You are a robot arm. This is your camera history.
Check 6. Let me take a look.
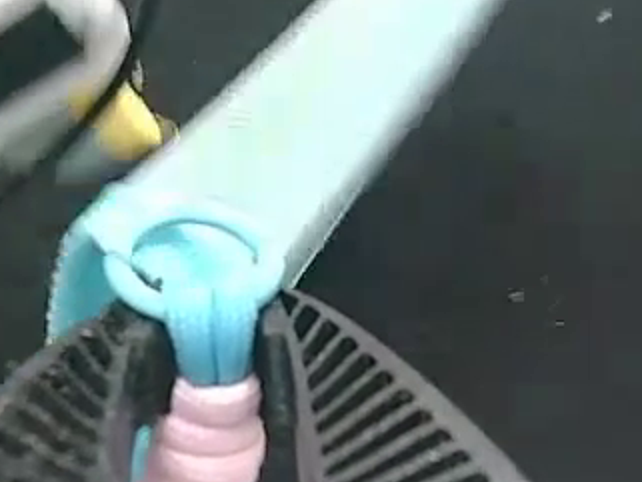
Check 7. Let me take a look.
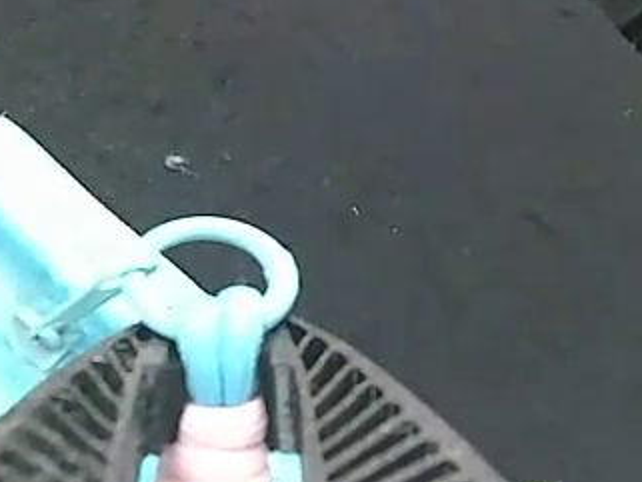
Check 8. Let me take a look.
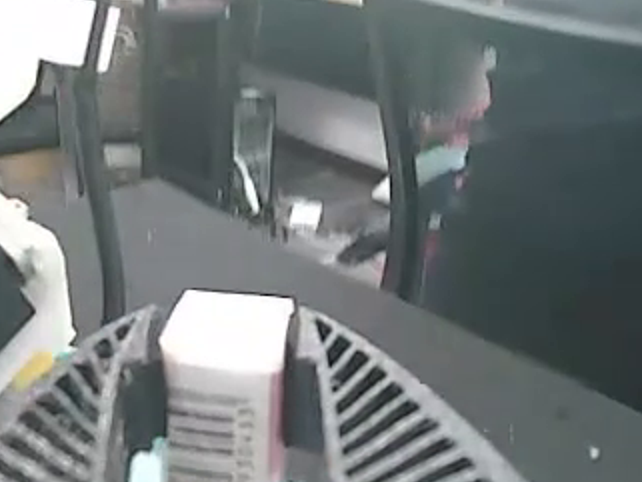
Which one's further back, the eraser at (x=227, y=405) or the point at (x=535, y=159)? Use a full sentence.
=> Comparing how far the eraser at (x=227, y=405) and the point at (x=535, y=159) are from the camera, the farther is the point at (x=535, y=159).
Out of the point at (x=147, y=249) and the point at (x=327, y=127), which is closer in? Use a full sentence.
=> Of the point at (x=147, y=249) and the point at (x=327, y=127), nearest the camera position is the point at (x=147, y=249).
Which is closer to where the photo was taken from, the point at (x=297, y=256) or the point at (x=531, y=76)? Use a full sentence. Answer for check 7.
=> Depth-wise, of the point at (x=297, y=256) and the point at (x=531, y=76), the nearer is the point at (x=297, y=256).
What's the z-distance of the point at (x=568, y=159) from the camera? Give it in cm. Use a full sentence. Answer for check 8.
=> The range from the camera to the point at (x=568, y=159) is 68.8 centimeters.
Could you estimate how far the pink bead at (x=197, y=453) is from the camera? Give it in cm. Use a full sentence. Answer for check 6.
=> The depth at the pink bead at (x=197, y=453) is 12.3 centimeters.
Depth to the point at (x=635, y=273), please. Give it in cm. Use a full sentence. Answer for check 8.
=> The photo places the point at (x=635, y=273) at a depth of 70.7 centimeters.
